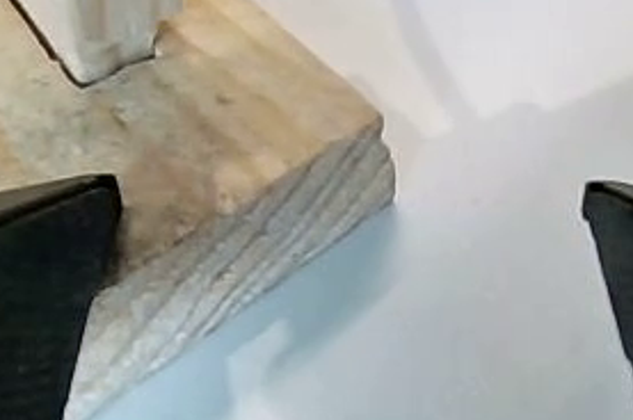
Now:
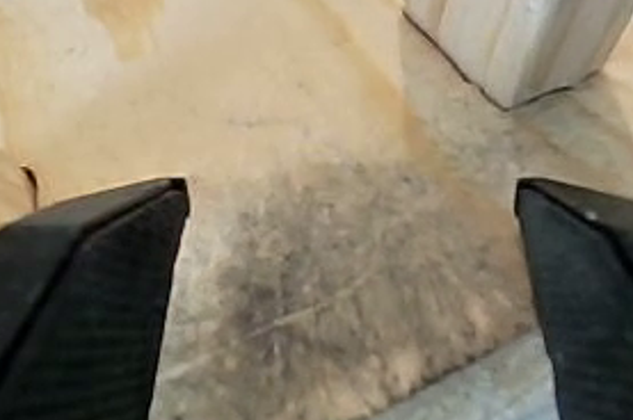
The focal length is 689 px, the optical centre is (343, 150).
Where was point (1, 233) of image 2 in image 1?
on the gripper
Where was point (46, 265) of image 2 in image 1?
on the gripper
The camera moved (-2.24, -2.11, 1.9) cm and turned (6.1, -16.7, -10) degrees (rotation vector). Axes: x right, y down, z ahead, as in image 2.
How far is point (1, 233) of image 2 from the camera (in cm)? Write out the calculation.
Same point in image 1: it moves with the camera, so can't triangulate
Estimated depth: about 7.1 cm
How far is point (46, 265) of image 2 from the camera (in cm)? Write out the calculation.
Same point in image 1: it moves with the camera, so can't triangulate
Estimated depth: about 6.7 cm
